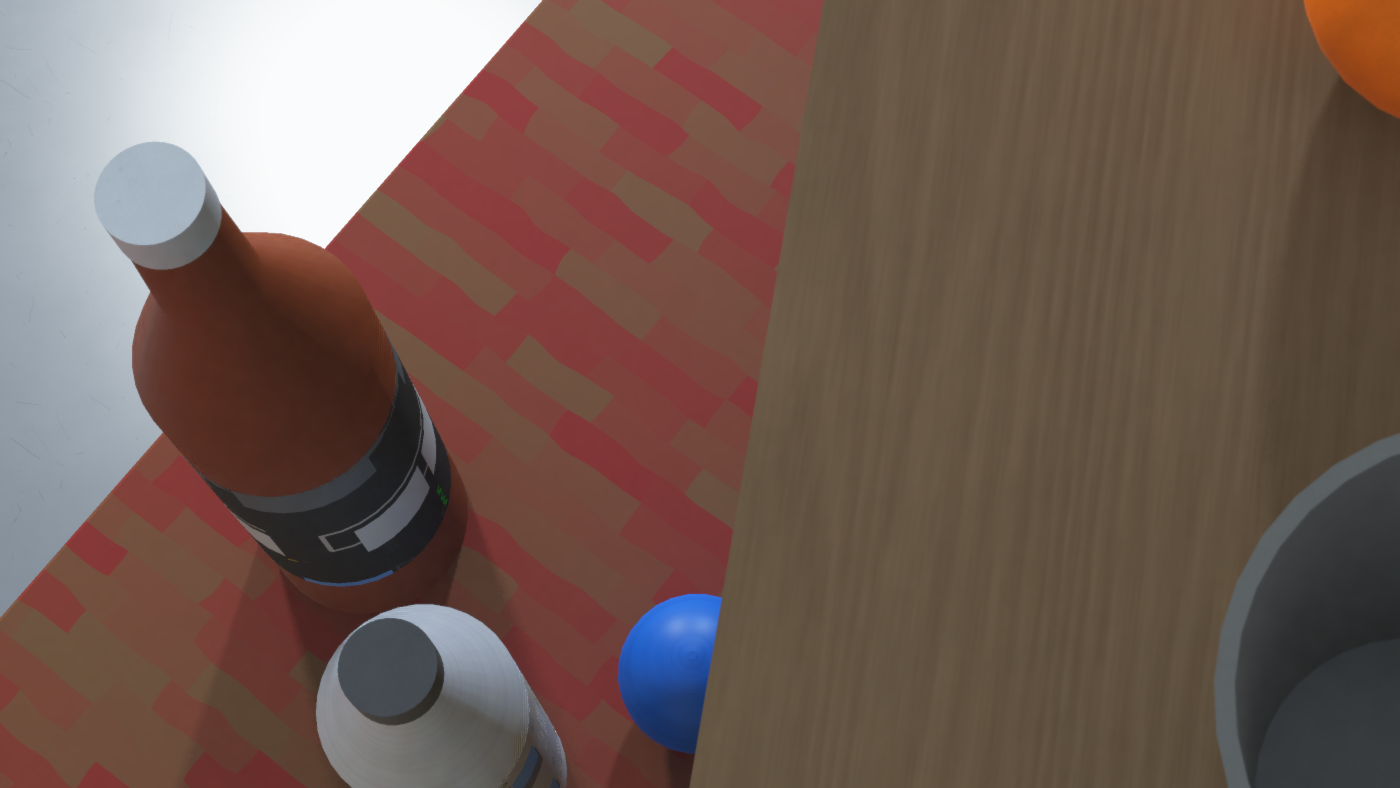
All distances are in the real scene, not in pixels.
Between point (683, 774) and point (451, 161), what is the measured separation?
0.264 meters

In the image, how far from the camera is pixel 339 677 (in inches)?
28.81

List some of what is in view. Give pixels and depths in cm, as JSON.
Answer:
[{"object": "bottle", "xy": [433, 707], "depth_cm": 74.7}]

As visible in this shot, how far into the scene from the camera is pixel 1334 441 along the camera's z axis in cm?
45.4

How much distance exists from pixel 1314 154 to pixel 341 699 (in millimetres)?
395

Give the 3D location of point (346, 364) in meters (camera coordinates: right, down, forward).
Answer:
(-0.107, -0.009, 0.744)

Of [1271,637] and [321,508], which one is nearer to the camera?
[1271,637]

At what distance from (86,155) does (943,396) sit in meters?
1.319

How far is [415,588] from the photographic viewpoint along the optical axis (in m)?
0.912

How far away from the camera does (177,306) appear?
2.257 feet

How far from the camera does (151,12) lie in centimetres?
171.9

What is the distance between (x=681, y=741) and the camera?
0.859 meters

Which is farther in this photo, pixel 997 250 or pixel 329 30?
pixel 329 30

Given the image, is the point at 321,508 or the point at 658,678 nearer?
the point at 321,508

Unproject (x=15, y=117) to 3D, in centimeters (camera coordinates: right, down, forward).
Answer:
(-47.3, -19.1, 169.9)

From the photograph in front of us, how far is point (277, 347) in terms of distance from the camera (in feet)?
2.359

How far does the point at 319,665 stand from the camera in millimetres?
916

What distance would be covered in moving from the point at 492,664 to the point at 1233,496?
0.367 meters
